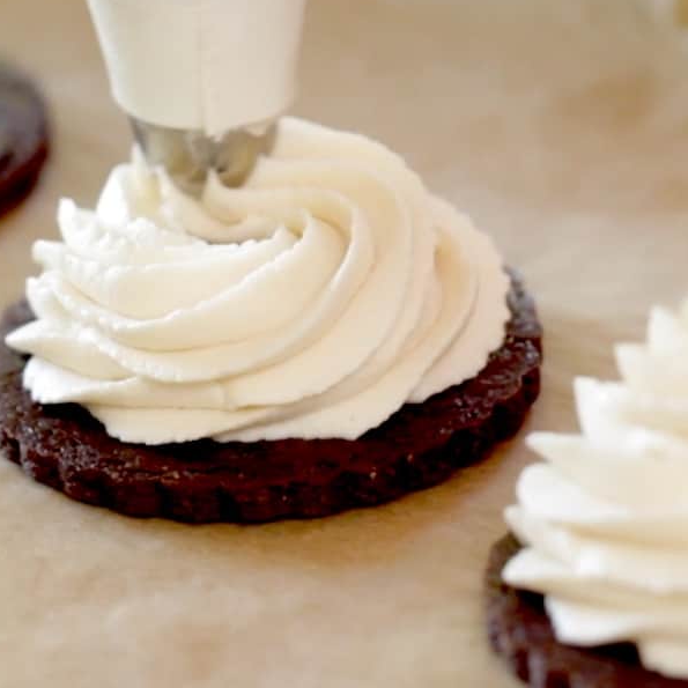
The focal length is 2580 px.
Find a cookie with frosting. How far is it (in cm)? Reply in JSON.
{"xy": [261, 340], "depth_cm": 28.1}
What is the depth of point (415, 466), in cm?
28.2
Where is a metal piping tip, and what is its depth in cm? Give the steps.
Position in the image: (202, 154)
Edge pixels: (137, 145), (268, 153)
Span in pixels = √((268 − 137)² + (153 − 145)²) = 131 px
Physical span ≈ 1.5 cm
Distance from the camera = focal length × physical span ÷ span in pixels = 2580 × 1.5 ÷ 131 = 29.5 cm
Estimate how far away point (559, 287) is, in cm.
32.1
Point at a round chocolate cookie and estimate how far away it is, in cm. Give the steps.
Position in the image: (259, 464)
Edge pixels: (6, 455), (518, 426)
Span in pixels = √((518 − 6)² + (455 − 426)²) = 513 px
Physical span ≈ 5.6 cm
Distance from the camera = focal length × physical span ÷ span in pixels = 2580 × 5.6 ÷ 513 = 28.2 cm
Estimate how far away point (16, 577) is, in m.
0.278
